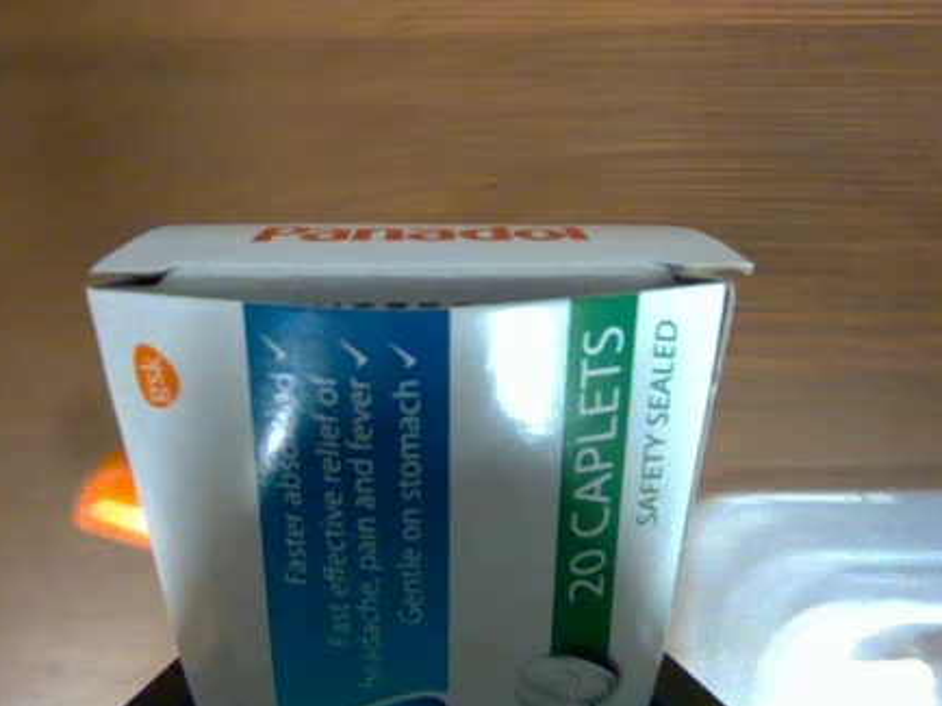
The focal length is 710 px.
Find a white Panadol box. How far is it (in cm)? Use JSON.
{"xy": [411, 392], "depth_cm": 5.4}
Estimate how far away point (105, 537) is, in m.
0.247
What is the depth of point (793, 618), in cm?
23.4
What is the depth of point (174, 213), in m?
0.231
